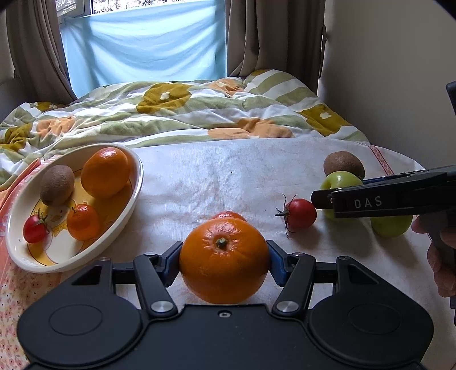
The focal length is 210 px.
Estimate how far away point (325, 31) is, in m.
0.907
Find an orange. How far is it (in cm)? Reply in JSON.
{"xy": [224, 263], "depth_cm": 10.8}
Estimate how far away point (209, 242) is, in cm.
11.6
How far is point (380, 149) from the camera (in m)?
0.303
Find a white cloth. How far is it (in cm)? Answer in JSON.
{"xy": [228, 176], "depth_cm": 26.0}
